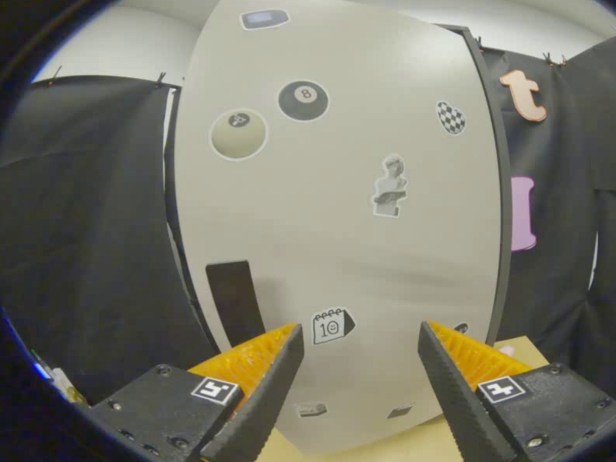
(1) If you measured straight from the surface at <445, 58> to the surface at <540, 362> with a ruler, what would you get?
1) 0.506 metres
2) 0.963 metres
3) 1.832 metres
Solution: 2
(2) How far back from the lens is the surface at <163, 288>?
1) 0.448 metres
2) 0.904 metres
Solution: 2
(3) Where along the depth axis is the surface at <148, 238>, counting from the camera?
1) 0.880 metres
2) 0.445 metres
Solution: 1
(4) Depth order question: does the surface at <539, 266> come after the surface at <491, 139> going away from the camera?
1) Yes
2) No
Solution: 1
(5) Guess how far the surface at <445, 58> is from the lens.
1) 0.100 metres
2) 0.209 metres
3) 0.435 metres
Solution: 2
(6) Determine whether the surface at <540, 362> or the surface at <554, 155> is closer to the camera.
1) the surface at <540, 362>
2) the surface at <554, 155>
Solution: 1
